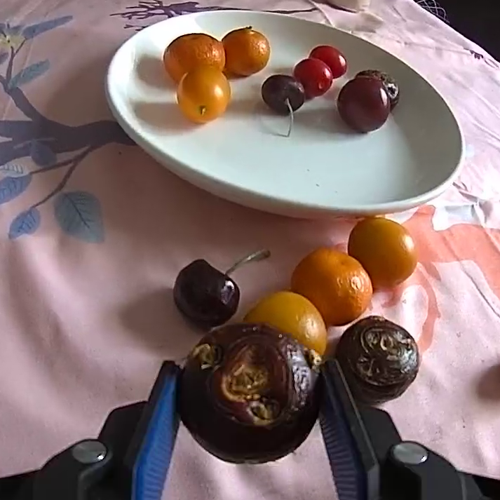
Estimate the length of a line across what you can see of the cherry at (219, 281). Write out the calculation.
Actual size ≈ 2.6 cm
Opposite edges: (189, 264), (240, 293)
Size in pixels = √((240 − 189)² + (293 − 264)²) = 59 px
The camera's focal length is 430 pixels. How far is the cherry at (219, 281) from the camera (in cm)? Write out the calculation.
Distance from the camera = focal length × actual size ÷ size in pixels = 430 × 2.6 ÷ 59 = 18.9 cm
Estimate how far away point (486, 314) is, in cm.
22.6
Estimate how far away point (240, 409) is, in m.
0.103
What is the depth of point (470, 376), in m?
0.200
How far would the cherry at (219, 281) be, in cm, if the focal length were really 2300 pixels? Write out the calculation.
Distance from the camera = focal length × actual size ÷ size in pixels = 2300 × 2.6 ÷ 59 = 101.4 cm
